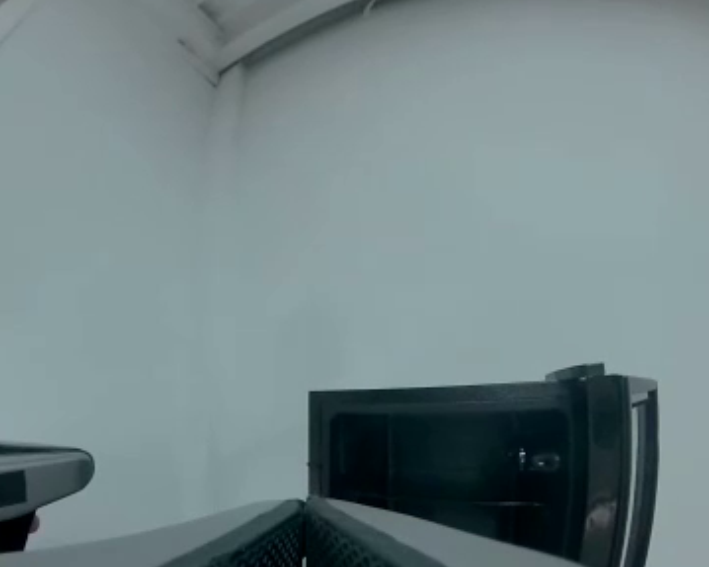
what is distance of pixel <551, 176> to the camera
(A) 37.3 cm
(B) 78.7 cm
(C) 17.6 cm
(B)
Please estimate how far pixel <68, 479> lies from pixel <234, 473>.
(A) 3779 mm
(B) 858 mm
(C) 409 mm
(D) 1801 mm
(B)
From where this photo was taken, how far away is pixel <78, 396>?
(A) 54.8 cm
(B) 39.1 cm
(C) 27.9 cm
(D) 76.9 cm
(A)
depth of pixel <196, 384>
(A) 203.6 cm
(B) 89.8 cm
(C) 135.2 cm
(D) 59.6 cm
(B)
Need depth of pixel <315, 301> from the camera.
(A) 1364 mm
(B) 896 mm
(B)
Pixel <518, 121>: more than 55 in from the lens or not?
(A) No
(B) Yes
(A)
